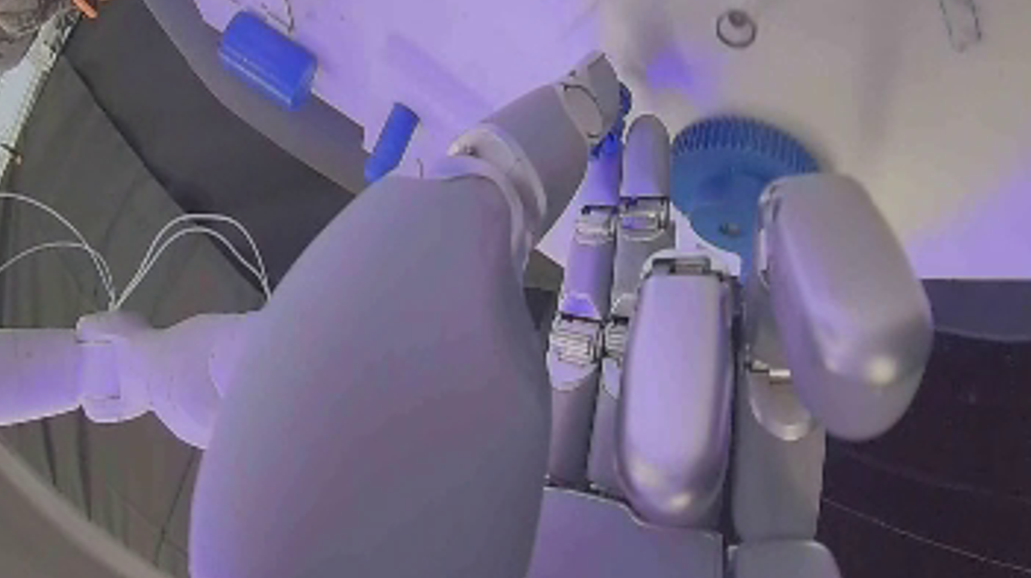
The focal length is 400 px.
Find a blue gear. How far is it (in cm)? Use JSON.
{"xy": [724, 165], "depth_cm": 11.9}
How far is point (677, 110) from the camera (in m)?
0.13
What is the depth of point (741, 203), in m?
0.12
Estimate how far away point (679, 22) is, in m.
0.10
